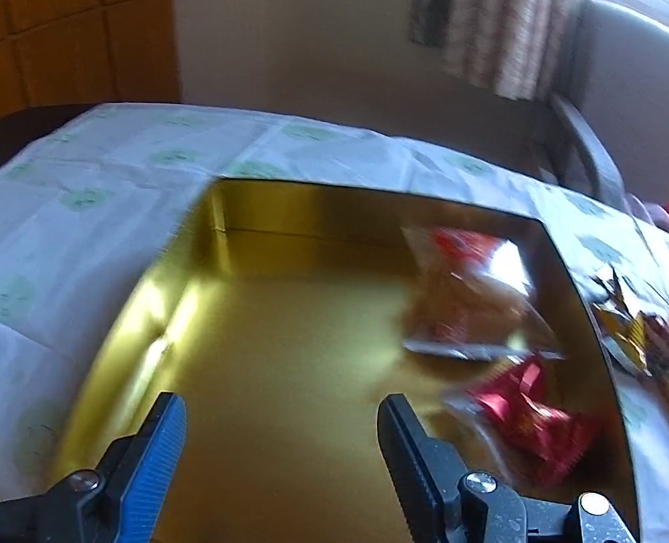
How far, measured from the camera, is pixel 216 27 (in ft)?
4.526

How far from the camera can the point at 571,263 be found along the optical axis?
368 millimetres

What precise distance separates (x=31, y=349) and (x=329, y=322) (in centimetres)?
21.8

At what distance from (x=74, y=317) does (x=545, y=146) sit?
4.467 ft

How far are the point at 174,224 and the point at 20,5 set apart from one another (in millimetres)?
1087

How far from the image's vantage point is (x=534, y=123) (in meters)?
1.208

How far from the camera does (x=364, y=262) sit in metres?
0.329

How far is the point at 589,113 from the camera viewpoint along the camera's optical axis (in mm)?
897

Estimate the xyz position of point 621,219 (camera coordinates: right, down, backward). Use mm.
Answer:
(395, -75, -457)

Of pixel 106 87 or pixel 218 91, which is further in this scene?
pixel 218 91

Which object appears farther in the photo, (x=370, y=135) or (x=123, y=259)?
(x=370, y=135)

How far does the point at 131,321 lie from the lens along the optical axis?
8.31 inches

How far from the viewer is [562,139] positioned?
102.8 centimetres

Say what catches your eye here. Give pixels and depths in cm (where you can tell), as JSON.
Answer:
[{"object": "chair", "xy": [618, 94]}, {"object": "red wrapped snack", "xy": [531, 415], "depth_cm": 19.6}, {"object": "gold tin box", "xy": [284, 361], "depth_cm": 25.3}]

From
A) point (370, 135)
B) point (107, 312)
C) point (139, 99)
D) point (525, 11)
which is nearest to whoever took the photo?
point (107, 312)

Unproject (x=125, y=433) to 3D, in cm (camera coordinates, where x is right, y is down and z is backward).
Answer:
(-11.6, 9.1, -19.6)

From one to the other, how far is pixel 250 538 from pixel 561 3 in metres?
1.302

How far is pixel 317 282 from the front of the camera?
30.7 centimetres
